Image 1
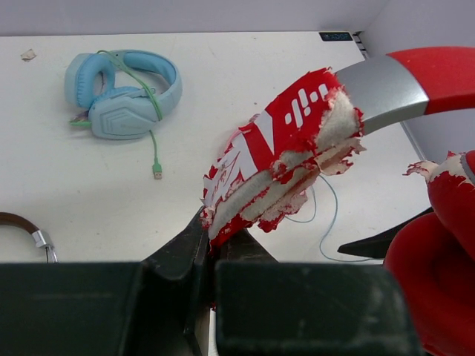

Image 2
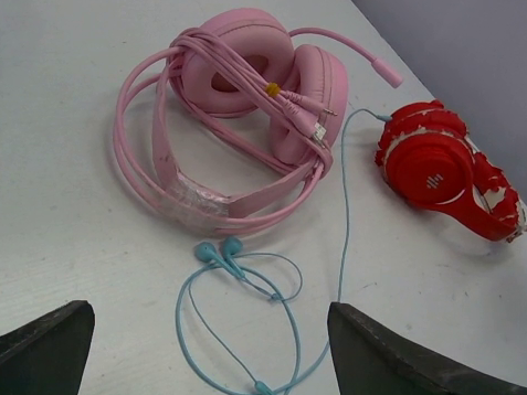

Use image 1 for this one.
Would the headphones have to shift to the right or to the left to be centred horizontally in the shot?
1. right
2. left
1.

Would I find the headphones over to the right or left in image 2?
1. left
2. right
2.

